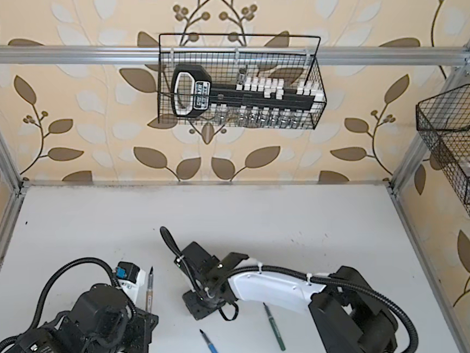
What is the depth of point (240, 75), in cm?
81.0
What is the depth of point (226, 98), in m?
0.857
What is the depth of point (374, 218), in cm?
114.4
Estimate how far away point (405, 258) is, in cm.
107.5
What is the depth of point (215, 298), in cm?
71.2
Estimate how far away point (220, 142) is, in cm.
114.0
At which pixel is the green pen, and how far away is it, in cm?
(283, 347), 89.9 cm
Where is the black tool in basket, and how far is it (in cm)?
(194, 92), 84.6 cm
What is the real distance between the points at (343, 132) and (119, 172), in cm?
65.8
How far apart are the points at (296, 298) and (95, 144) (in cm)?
78.2
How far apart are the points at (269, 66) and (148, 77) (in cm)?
29.2
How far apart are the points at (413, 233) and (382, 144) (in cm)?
27.3
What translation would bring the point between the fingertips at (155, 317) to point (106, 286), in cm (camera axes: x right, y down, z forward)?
-5.8, -8.4, -17.2
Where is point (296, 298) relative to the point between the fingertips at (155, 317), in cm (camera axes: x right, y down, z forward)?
21.4, -6.6, -16.7
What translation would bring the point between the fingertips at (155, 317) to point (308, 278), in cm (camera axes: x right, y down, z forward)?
23.1, -9.5, -16.8
